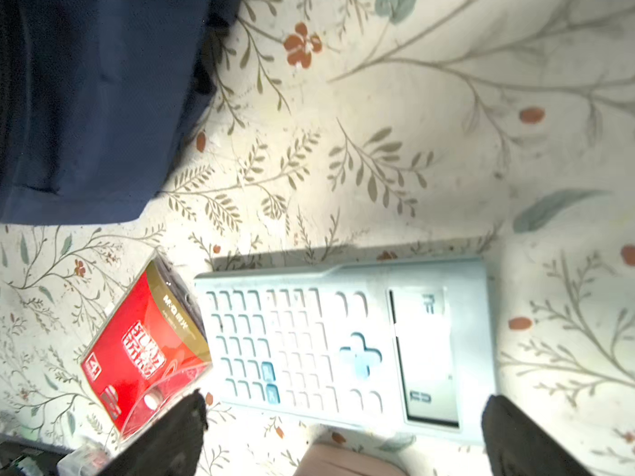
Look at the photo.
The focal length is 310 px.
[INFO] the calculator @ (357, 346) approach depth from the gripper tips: 0.046 metres
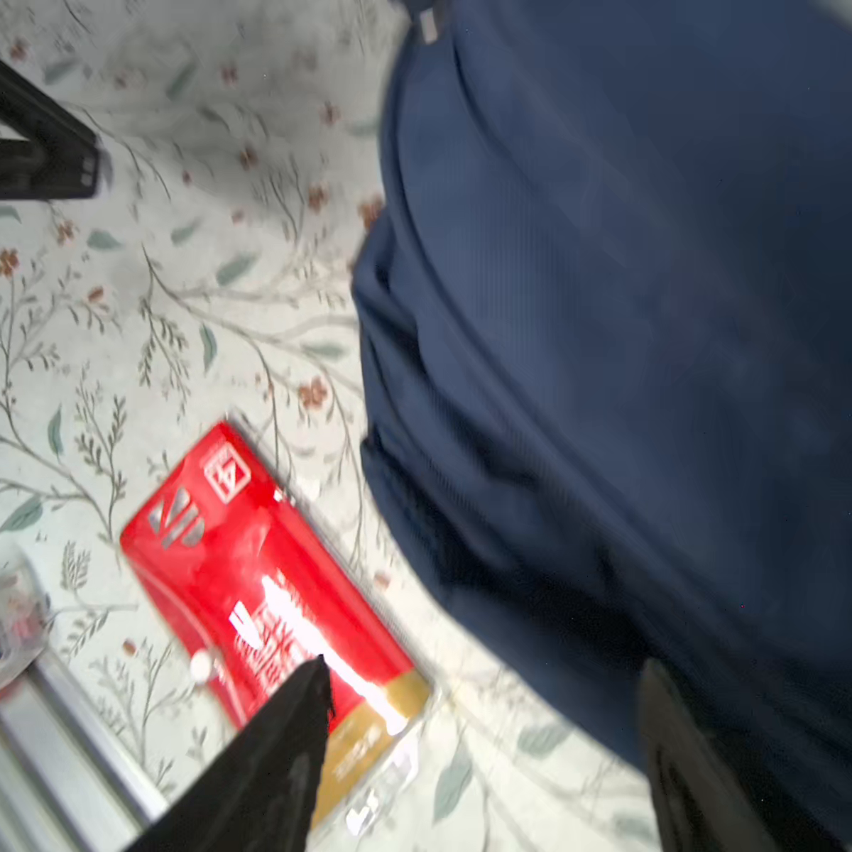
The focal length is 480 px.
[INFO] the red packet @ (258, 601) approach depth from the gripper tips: 0.096 metres
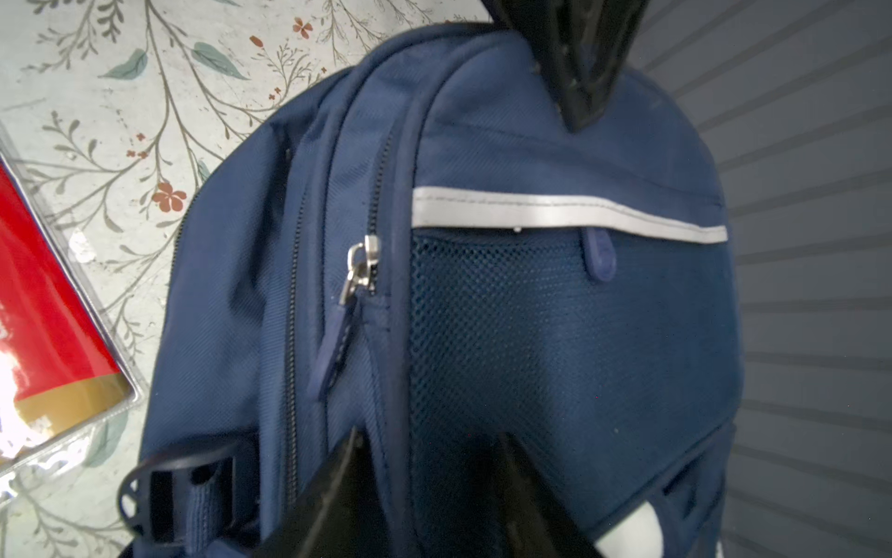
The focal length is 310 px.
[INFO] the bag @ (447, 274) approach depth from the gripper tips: 0.011 metres
